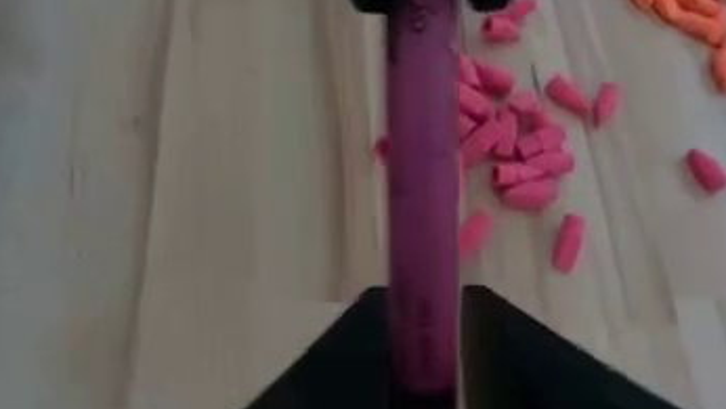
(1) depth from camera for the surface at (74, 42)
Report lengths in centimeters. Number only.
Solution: 29.7
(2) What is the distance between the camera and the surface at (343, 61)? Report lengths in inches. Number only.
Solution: 12.9
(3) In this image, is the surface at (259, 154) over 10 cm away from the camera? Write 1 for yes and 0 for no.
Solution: 1
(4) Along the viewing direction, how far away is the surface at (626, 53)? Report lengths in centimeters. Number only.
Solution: 38.1
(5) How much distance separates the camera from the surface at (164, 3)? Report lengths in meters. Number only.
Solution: 0.319
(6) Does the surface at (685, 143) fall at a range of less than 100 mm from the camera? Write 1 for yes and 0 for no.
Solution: 0
